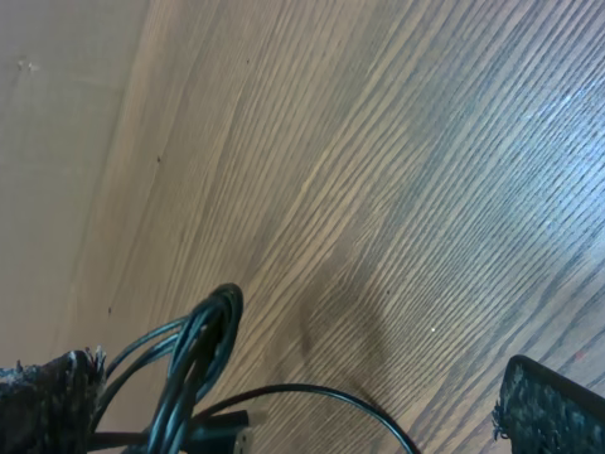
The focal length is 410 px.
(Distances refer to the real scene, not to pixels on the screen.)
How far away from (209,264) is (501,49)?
31.1 cm

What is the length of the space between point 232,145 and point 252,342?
0.18 metres

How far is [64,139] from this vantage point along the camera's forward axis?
0.58m

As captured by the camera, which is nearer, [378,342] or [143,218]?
[378,342]

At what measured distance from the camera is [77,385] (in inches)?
3.31

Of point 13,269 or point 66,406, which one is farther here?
point 13,269

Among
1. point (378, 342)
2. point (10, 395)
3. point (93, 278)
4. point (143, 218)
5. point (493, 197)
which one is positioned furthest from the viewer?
point (93, 278)

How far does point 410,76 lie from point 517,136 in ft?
0.26

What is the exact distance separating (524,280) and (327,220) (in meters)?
0.14

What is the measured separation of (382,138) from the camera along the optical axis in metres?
0.27

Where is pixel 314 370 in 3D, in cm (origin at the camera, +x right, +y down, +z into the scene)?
(0.9, 10.9, 31.1)

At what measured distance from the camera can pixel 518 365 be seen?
0.291ft

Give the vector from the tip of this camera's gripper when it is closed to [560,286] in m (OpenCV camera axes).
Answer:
(0.123, -0.006, 0.100)

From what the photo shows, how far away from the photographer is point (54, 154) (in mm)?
586

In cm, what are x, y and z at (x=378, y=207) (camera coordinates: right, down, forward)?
(5.0, -1.3, 26.9)

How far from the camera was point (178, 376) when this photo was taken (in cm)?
19.9

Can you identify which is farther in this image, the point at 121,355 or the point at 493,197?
the point at 121,355

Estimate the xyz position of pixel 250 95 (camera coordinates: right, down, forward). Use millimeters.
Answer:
(-46, -118, 366)

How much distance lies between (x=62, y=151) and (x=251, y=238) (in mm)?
393

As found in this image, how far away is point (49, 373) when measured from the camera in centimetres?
7.9

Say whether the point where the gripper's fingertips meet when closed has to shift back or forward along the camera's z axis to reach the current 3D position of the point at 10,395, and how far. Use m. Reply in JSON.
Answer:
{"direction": "back", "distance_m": 0.025}

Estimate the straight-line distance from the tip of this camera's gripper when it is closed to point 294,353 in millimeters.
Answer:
241

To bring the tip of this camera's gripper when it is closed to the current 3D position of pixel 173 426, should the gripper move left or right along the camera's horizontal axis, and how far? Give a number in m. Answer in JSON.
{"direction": "left", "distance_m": 0.060}

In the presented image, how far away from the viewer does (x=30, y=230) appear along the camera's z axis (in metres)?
0.64

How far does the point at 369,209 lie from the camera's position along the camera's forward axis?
274 millimetres

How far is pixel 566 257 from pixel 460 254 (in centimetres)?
5.2

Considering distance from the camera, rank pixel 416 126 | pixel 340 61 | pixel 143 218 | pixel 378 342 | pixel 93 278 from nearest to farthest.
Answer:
1. pixel 416 126
2. pixel 378 342
3. pixel 340 61
4. pixel 143 218
5. pixel 93 278
